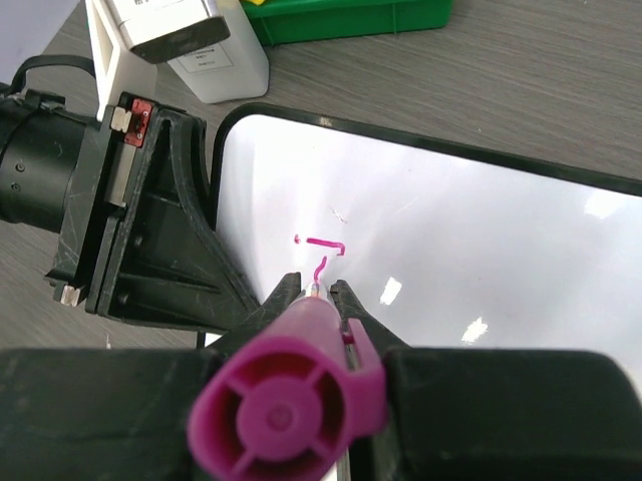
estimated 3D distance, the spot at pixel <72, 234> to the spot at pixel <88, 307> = 3.4 centimetres.
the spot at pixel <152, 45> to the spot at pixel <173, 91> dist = 28.3 centimetres.
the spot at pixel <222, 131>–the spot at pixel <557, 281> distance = 16.1 centimetres.
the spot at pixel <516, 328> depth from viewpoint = 16.1 centimetres.
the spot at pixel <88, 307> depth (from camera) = 17.6 centimetres.
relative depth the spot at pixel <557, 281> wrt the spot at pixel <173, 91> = -26.8 centimetres.
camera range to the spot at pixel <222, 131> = 19.0 centimetres.
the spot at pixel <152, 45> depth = 16.4 centimetres.
